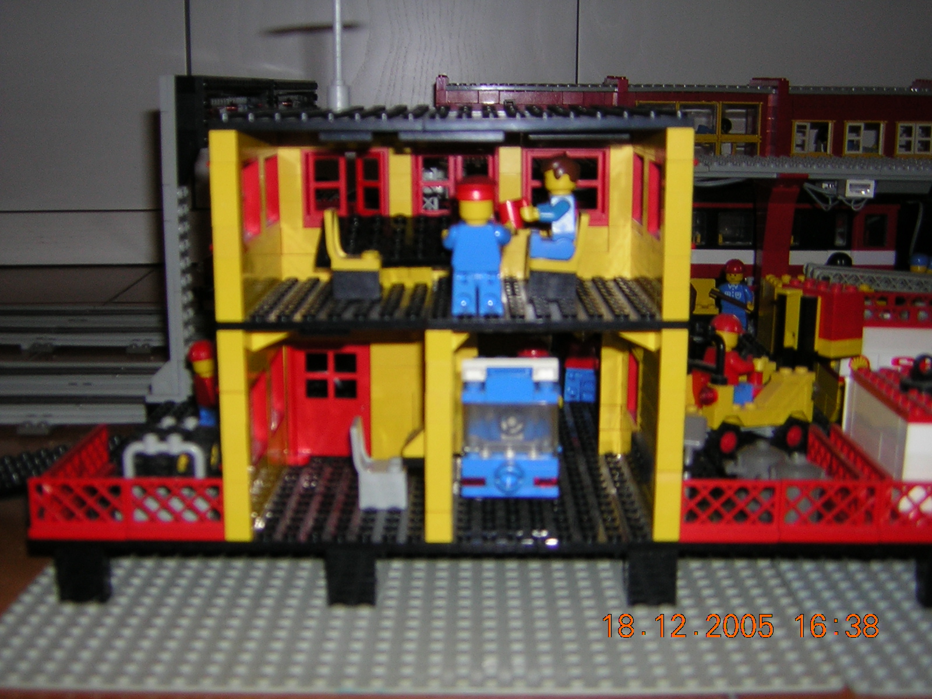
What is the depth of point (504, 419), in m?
0.399
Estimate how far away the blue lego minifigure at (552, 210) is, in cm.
39.6
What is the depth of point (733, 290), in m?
0.683
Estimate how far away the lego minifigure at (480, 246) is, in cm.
36.2
